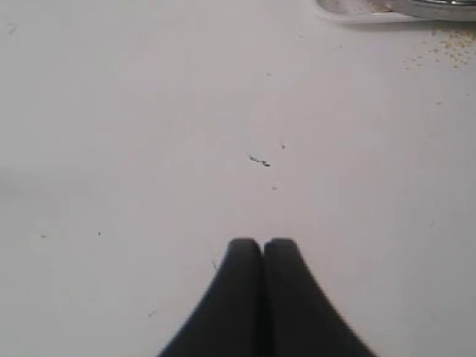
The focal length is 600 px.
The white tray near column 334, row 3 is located 342 mm from the end effector's fingertips.
